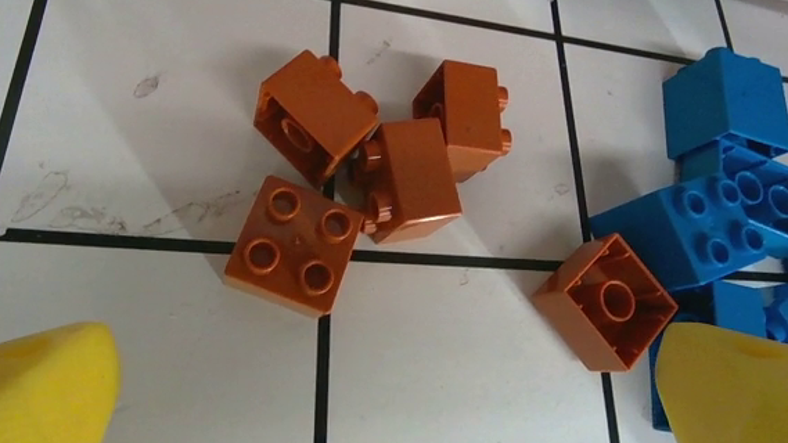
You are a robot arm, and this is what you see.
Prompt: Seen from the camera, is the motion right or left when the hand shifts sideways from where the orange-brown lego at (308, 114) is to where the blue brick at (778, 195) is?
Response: Right

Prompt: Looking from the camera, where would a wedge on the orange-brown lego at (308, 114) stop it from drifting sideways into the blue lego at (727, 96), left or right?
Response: Right

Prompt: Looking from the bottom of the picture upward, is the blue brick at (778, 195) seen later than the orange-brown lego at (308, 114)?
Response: No

